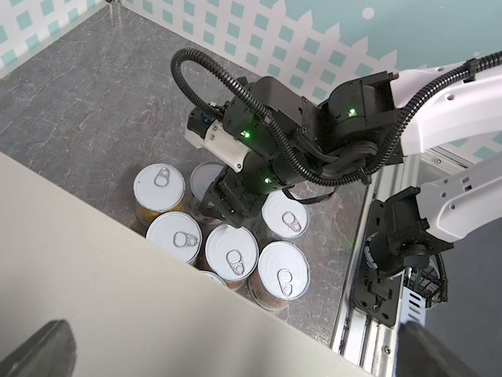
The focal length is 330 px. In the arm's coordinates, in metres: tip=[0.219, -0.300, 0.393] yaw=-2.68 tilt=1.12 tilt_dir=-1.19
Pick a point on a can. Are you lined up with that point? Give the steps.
Can: at (278, 282)
Spot straight below the gripper: (213, 361)
Offset right in the image ≈ 0.124 m
Offset up in the image ≈ 0.123 m
Image right, in the arm's axes = (cos(yaw), sin(yaw)) = (cos(-2.68), sin(-2.68)) = (-0.895, -0.445)
Image up, in the arm's axes = (-sin(yaw), cos(yaw)) = (0.445, -0.895)
Move = offset right × image right + offset up × image up = 0.124 × (-0.895, -0.445) + 0.123 × (0.445, -0.895) = (-0.056, -0.165) m
Goal = tip + move = (0.219, -0.300) + (-0.056, -0.165) = (0.163, -0.465) m
Length of the move = √((-0.056)² + (-0.165)²) = 0.174 m
Lined up (within 0.02 m)? 0.174 ≥ 0.02, so no
